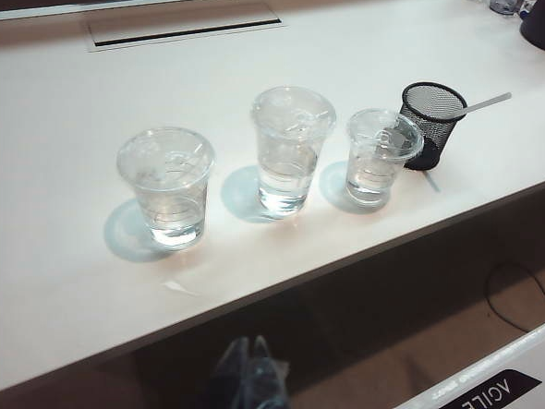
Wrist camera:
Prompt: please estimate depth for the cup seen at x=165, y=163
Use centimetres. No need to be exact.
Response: about 43 cm

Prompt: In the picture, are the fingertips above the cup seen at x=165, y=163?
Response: no

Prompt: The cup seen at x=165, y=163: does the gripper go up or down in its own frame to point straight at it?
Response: down

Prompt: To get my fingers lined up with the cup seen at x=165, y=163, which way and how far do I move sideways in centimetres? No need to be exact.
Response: left by 12 cm

